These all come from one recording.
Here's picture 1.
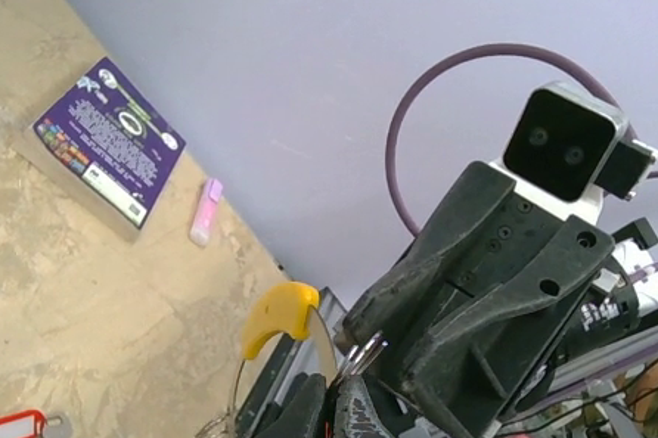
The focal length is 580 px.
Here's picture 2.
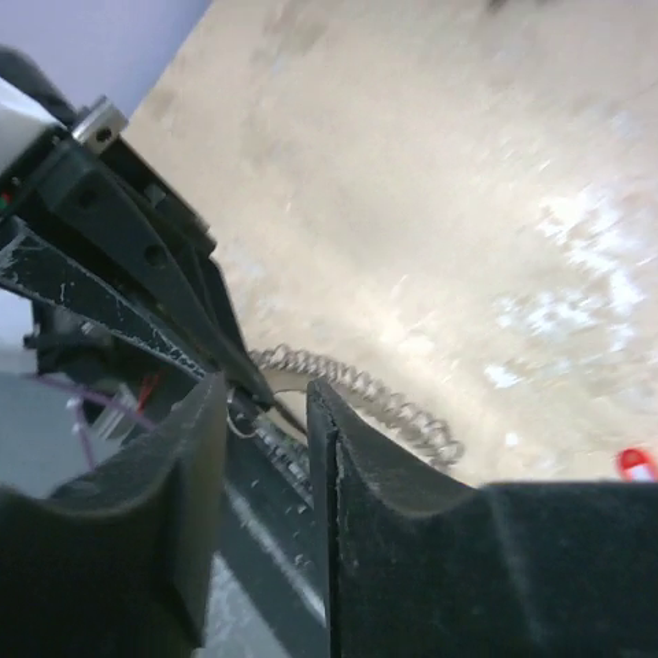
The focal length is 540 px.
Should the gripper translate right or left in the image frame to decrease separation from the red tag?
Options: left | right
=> right
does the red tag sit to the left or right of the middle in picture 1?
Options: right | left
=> left
